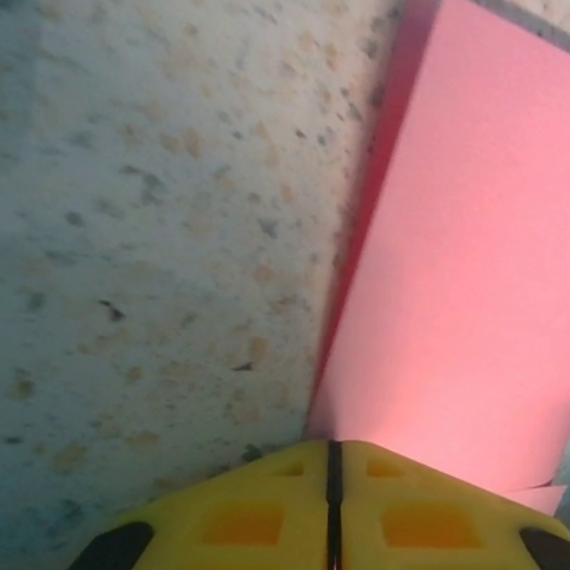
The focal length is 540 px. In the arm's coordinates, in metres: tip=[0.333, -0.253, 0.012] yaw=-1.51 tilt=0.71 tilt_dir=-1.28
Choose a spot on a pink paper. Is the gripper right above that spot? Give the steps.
Pink paper: at (526, 173)
Spot straight below the gripper: (327, 460)
Offset right in the picture ≈ 0.046 m
Offset up in the picture ≈ 0.046 m
Picture right, in the arm's axes = (cos(yaw), sin(yaw)) = (cos(-1.51), sin(-1.51)) = (0.061, -0.998)
Picture up, in the arm's axes = (-sin(yaw), cos(yaw)) = (0.998, 0.061)
Move = offset right * picture right + offset up * picture up = 0.046 * (0.061, -0.998) + 0.046 * (0.998, 0.061) = (0.049, -0.043) m
Goal = tip + move = (0.333, -0.253) + (0.049, -0.043) = (0.382, -0.296) m
Distance to move = sqrt(0.049^2 + (-0.043)^2) = 0.065 m
Lined up (within 0.02 m)? 0.065 >= 0.02, so no
